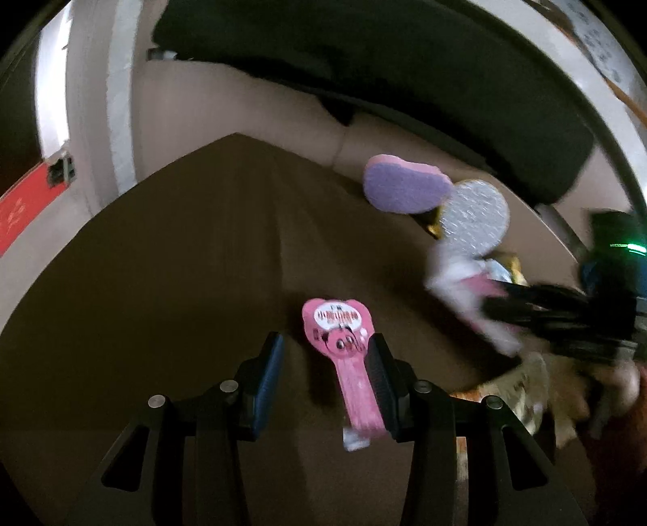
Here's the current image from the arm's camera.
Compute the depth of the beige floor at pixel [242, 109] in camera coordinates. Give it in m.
roughly 0.299 m
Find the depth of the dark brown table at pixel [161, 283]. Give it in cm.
roughly 14.6 cm
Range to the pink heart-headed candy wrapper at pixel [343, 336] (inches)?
roughly 5.8 in
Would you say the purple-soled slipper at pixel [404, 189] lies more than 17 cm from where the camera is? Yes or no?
yes
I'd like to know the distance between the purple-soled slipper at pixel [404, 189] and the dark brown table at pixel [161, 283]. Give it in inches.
roughly 10.3 in
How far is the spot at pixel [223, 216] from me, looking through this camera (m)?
roughly 0.203 m
